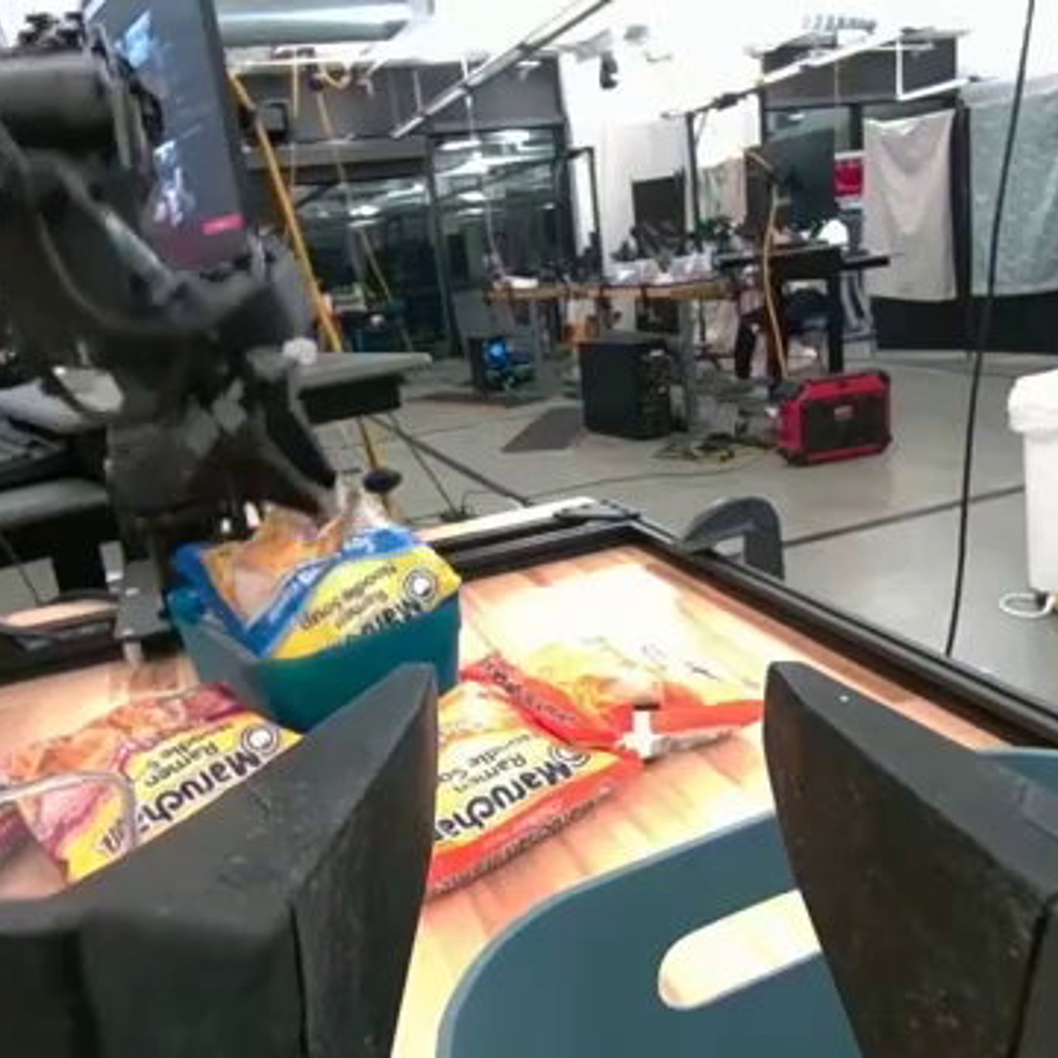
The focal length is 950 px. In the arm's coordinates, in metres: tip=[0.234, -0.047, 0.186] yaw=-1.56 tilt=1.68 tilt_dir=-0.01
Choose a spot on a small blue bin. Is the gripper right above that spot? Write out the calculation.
Small blue bin: at (304, 689)
Where the gripper would land: below the image
Gap right in the image ≈ -0.145 m
Gap up in the image ≈ 0.376 m
Image right, in the arm's axes = (cos(yaw), sin(yaw)) = (cos(-1.56), sin(-1.56)) = (0.011, -1.000)
Image up, in the arm's axes = (-sin(yaw), cos(yaw)) = (1.000, 0.011)
Move = gap right × image right + gap up × image up = -0.145 × (0.011, -1.000) + 0.376 × (1.000, 0.011) = (0.374, 0.149) m
Target = tip + move = (0.234, -0.047) + (0.374, 0.149) = (0.608, 0.102) m
Distance to move = √(0.374² + 0.149²) = 0.403 m
Lined up (within 0.02 m)? 0.403 ≥ 0.02, so no
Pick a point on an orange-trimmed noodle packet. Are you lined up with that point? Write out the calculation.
Orange-trimmed noodle packet: at (186, 745)
Where the gripper would land: below the image
Gap right in the image ≈ -0.192 m
Gap up in the image ≈ 0.322 m
Image right, in the arm's axes = (cos(yaw), sin(yaw)) = (cos(-1.56), sin(-1.56)) = (0.011, -1.000)
Image up, in the arm's axes = (-sin(yaw), cos(yaw)) = (1.000, 0.011)
Move = gap right × image right + gap up × image up = -0.192 × (0.011, -1.000) + 0.322 × (1.000, 0.011) = (0.320, 0.196) m
Target = tip + move = (0.234, -0.047) + (0.320, 0.196) = (0.554, 0.149) m
Distance to move = √(0.320² + 0.196²) = 0.375 m
Lined up (within 0.02 m)? 0.375 ≥ 0.02, so no
